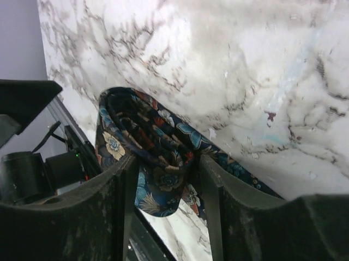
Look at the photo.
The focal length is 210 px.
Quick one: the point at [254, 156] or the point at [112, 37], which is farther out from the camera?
The point at [112, 37]
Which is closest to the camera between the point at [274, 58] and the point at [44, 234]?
The point at [44, 234]
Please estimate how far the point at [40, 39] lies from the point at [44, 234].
594 mm
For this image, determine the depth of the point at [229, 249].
70 mm
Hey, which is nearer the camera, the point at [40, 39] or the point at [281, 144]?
The point at [281, 144]
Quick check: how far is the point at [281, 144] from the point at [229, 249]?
73 mm
